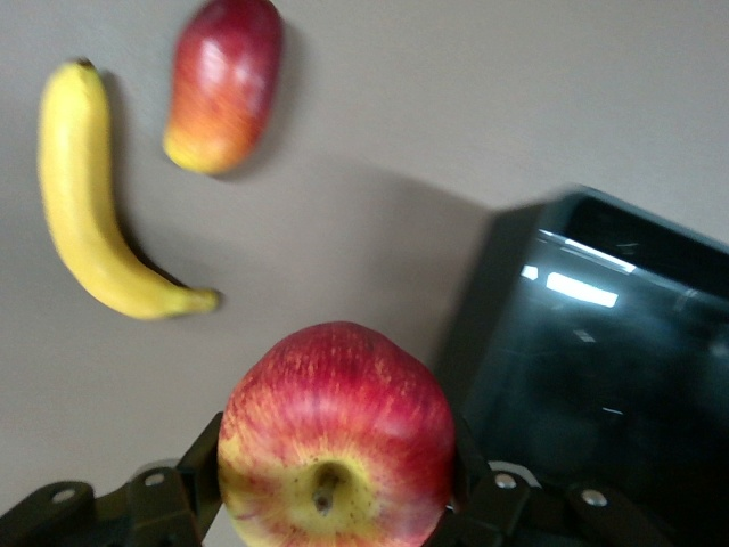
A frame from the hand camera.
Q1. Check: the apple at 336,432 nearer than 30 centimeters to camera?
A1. Yes.

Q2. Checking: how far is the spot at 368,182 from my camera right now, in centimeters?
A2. 34.0 centimeters.

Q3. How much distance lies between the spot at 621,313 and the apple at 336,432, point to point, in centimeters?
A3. 32.6 centimeters.

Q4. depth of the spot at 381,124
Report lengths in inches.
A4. 13.0 inches.

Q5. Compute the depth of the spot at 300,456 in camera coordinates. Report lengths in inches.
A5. 4.6 inches.

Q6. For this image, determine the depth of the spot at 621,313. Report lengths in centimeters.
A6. 36.0 centimeters.

